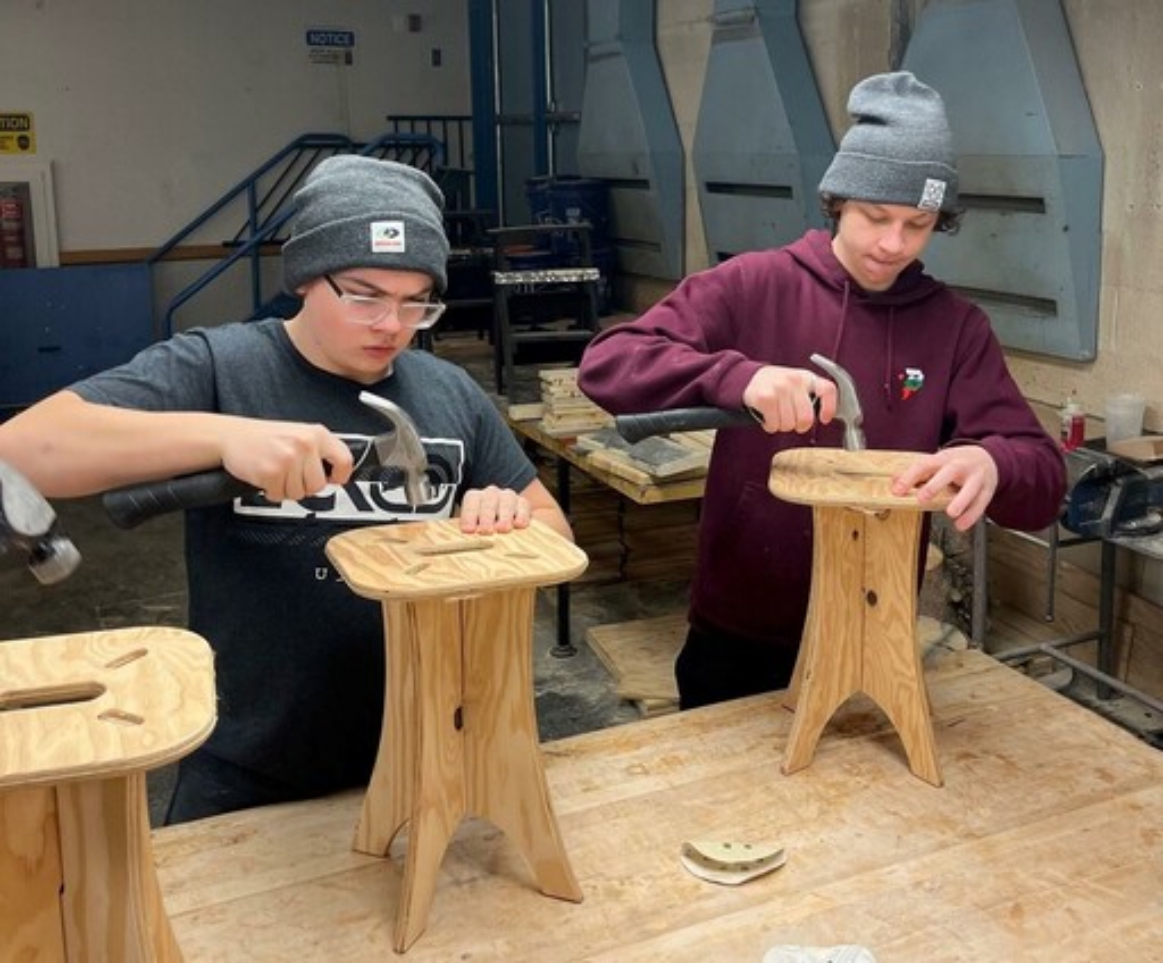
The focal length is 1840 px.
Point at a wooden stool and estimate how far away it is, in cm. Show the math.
Position in the image: (459, 698)
Edges: (423, 930), (455, 521)
Apparent size = √((455 - 423)² + (930 - 521)²) = 410 px
Real size ≈ 42.7 cm
Depth = focal length × real size / apparent size = 1840 × 42.7 / 410 = 191.6 cm
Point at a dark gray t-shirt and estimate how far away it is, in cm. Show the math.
Position in the image: (280, 548)
Edges: (280, 321), (298, 789)
Apparent size = √((298 - 280)² + (789 - 321)²) = 468 px
Real size ≈ 53.6 cm
Depth = focal length × real size / apparent size = 1840 × 53.6 / 468 = 210.7 cm
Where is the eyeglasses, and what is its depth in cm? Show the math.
Position in the image: (385, 307)
Edges: (328, 285), (439, 319)
Apparent size = √((439 - 328)² + (319 - 285)²) = 116 px
Real size ≈ 12.8 cm
Depth = focal length × real size / apparent size = 1840 × 12.8 / 116 = 203.0 cm
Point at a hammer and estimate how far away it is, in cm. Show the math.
Position in the image: (232, 487)
Edges: (105, 509), (423, 446)
Apparent size = √((423 - 105)² + (509 - 446)²) = 324 px
Real size ≈ 32.7 cm
Depth = focal length × real size / apparent size = 1840 × 32.7 / 324 = 185.7 cm
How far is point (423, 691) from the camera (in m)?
1.892
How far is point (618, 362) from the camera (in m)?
2.357
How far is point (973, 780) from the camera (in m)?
2.187
